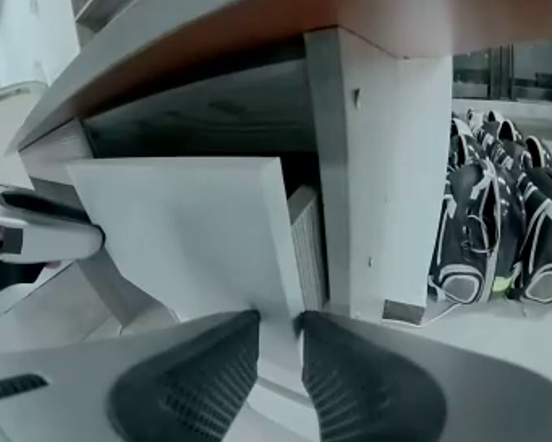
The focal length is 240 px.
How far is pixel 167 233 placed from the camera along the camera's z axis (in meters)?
0.122

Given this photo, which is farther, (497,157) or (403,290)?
(497,157)

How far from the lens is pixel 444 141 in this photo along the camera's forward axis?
1.260ft

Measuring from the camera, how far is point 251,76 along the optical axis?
0.085 metres

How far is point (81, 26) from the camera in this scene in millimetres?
512

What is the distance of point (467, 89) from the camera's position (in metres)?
2.043

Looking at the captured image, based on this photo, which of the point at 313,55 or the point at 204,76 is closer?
the point at 313,55

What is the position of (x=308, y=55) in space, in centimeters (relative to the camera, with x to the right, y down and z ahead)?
(1.0, -5.2, 6.7)

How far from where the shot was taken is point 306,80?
7.7 cm

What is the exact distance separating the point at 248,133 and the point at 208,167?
34 millimetres

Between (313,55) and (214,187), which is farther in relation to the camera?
(214,187)

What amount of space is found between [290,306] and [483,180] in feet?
2.265

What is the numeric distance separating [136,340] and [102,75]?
0.086 metres

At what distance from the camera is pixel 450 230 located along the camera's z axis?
1.910 ft

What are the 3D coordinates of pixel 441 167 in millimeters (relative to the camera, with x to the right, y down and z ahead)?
(321, -99, 412)

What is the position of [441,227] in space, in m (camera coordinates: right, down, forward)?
(0.452, 0.026, 0.596)

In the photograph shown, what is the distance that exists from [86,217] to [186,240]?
146 mm

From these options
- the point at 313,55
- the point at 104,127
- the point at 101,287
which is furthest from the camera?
the point at 101,287

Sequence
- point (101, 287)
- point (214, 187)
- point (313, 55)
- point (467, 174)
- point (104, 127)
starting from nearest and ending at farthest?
point (313, 55) < point (214, 187) < point (104, 127) < point (467, 174) < point (101, 287)

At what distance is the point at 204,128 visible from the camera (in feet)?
0.404

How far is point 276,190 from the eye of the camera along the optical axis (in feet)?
0.279

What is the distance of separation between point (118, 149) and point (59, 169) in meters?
0.164

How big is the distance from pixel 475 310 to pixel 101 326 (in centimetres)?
134.2
